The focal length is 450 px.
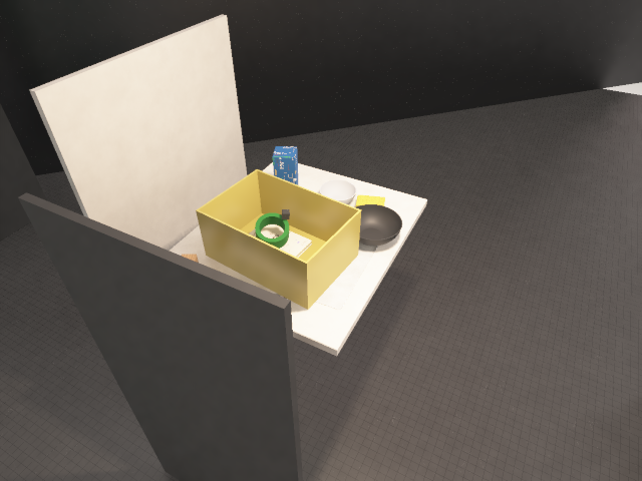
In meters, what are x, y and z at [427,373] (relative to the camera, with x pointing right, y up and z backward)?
(0.504, -0.627, -2.128)

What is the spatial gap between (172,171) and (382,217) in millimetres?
732

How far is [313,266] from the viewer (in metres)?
1.127

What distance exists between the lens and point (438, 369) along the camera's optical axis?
84.43 inches

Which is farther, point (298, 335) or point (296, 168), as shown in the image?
point (296, 168)

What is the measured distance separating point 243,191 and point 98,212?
42.3 cm

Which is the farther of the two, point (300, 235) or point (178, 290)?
point (300, 235)

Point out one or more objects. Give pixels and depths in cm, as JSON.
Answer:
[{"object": "bowl", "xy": [339, 190], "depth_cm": 160.2}]

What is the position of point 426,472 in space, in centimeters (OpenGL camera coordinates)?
(41.9, -92.0, -178.8)

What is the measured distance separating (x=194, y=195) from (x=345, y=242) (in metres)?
0.723

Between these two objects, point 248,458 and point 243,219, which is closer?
point 248,458

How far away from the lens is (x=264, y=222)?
137.1 cm

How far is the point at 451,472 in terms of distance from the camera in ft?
5.865

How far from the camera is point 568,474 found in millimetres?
1781

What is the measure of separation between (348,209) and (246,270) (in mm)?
335

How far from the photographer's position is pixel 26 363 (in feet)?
7.132

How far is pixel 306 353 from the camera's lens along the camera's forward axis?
7.266 ft

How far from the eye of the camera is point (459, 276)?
102.99 inches
